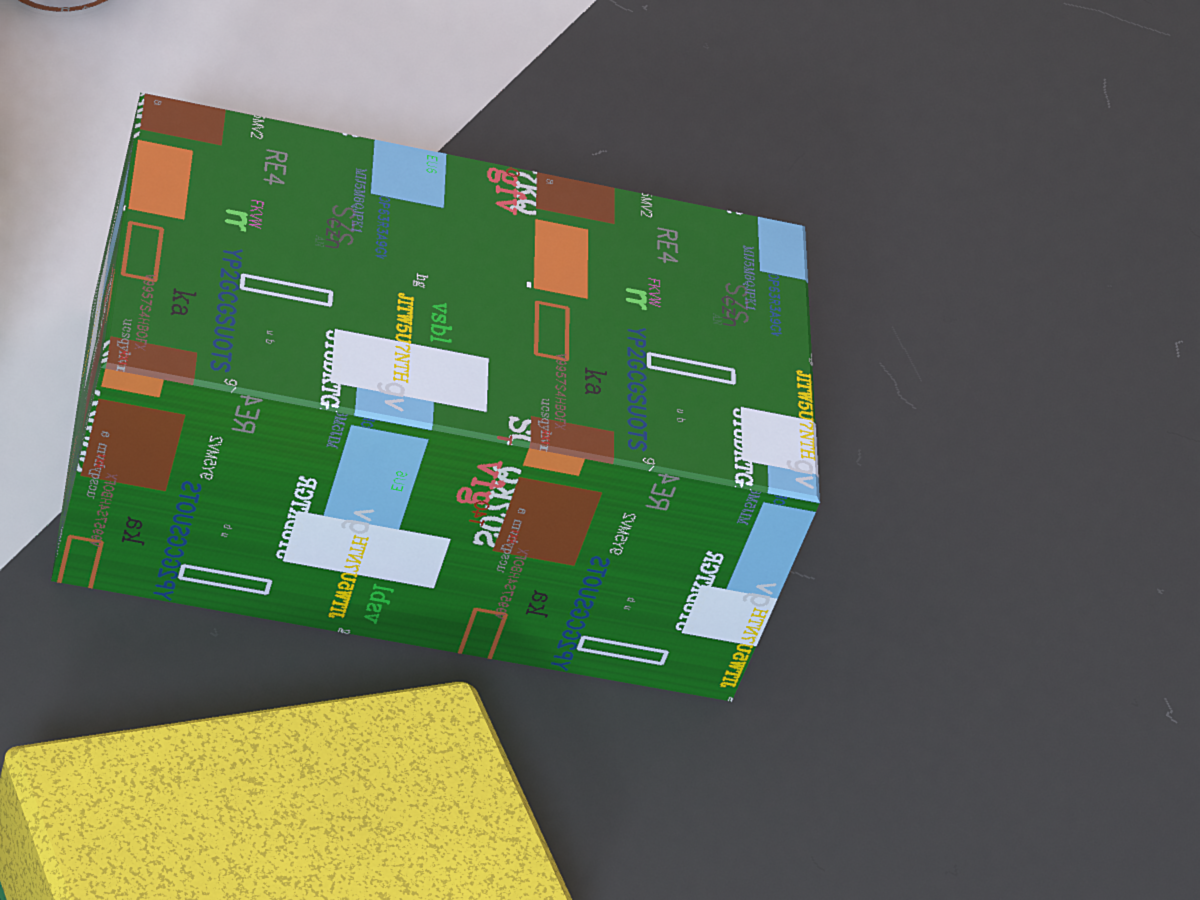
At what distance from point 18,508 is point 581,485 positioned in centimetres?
11.2

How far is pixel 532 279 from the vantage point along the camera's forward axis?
2.277 feet

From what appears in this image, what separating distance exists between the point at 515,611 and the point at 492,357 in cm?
5.1

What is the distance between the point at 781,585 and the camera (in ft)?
2.262

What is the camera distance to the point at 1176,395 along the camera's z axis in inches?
32.01

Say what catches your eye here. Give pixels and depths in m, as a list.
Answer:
- box [441,403]: 0.665 m

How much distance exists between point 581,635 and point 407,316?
0.072 metres

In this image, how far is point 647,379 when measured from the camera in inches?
26.90

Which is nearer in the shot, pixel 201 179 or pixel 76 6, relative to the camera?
pixel 201 179

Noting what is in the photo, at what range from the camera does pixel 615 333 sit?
0.690 meters

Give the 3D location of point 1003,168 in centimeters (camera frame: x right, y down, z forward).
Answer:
(9.4, -6.6, 85.3)

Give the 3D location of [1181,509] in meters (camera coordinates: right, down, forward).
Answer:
(0.125, 0.013, 0.787)

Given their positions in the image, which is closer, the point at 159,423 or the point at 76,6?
the point at 159,423

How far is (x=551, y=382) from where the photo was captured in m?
0.676

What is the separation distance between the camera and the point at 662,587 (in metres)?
0.690

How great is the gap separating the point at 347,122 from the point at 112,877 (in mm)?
245

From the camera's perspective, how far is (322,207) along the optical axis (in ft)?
2.273

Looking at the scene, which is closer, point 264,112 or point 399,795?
point 399,795
